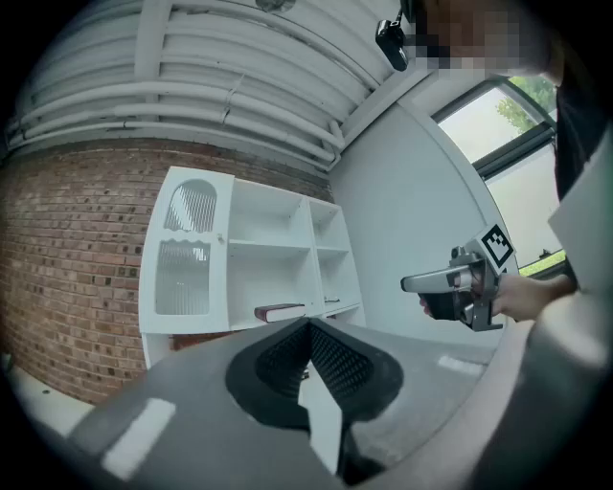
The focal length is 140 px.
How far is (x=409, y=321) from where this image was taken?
0.761 metres

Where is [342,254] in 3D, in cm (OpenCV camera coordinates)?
(22.2, 5.9, 90.3)

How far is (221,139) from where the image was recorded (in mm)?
946

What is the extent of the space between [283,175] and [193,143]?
82.4 centimetres

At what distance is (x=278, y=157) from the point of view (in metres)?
1.264

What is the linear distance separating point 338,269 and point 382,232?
0.446 m

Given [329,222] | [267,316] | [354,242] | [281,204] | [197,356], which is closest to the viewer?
[197,356]

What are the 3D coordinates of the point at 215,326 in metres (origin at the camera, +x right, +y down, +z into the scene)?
(-0.293, 0.263, 0.380)

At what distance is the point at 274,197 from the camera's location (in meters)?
0.774

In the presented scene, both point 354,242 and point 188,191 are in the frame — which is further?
point 354,242

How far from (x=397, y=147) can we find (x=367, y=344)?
1.355 meters

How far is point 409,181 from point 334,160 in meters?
0.697

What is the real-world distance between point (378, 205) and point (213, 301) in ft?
3.874

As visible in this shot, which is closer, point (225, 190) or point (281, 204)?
point (225, 190)

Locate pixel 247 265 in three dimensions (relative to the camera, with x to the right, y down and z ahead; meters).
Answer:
(-0.324, 0.112, 0.743)

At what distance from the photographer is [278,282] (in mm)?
804

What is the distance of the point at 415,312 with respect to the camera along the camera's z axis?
0.746 m

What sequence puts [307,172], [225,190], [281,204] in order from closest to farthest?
[225,190]
[281,204]
[307,172]

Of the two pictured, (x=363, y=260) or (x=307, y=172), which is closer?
(x=363, y=260)

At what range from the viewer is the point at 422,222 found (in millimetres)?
774

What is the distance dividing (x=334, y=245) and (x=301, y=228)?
28.6 centimetres

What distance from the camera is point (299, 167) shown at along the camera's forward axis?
137.9 cm

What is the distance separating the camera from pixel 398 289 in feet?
2.822
